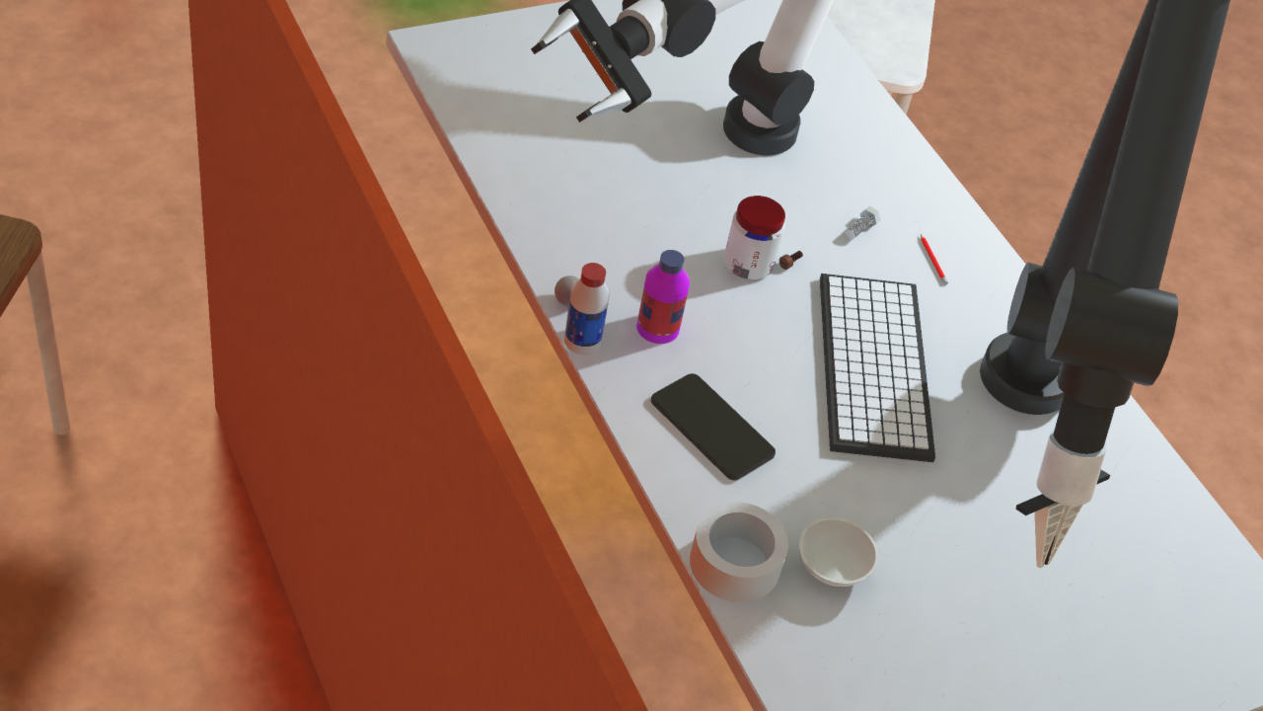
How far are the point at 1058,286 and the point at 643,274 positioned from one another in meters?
0.539

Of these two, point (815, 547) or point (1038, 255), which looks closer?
point (815, 547)

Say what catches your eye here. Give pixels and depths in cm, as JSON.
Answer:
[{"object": "phone", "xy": [713, 427], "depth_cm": 215.4}, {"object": "bowl", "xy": [838, 552], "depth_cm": 205.4}]

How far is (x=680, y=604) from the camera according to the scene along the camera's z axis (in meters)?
2.912

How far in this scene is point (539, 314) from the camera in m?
2.276

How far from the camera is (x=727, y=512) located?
2.017 m

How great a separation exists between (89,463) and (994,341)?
5.066 feet

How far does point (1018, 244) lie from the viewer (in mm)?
3627

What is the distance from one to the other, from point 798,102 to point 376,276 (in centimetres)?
86.3

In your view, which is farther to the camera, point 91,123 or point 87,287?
point 91,123

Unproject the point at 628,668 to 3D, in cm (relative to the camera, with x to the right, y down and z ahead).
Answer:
(-0.6, 49.9, 281.7)

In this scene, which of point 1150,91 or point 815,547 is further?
point 815,547

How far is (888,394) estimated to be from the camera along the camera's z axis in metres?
2.216

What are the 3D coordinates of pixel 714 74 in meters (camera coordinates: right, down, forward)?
(0.125, -0.420, 2.635)

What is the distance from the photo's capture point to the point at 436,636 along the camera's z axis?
1964mm

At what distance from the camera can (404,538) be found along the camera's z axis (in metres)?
1.998

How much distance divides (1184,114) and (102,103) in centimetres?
244.5

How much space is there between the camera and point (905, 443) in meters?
2.164
